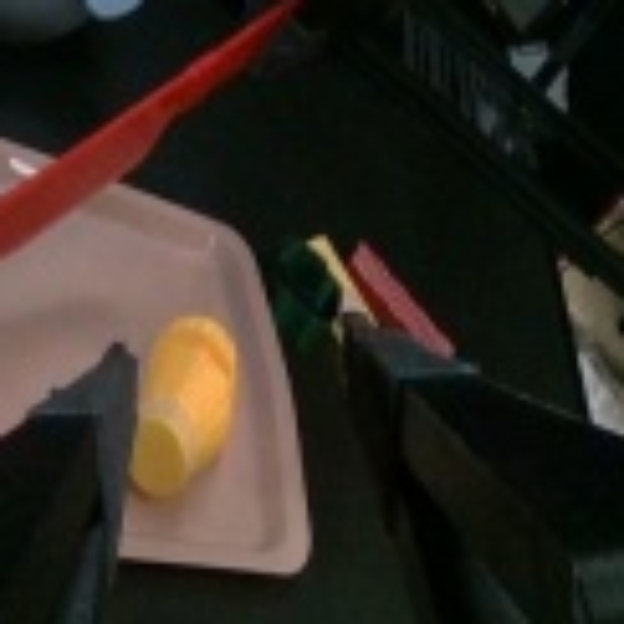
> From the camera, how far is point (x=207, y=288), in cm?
The depth is 40.8cm.
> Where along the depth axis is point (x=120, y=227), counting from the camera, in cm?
Close to 38.7cm.
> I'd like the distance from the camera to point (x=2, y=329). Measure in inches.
Somewhere near 12.6in.
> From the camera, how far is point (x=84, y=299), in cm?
Approximately 35.5cm.
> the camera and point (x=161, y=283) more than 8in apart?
yep
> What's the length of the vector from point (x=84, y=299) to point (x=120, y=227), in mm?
Around 43mm.
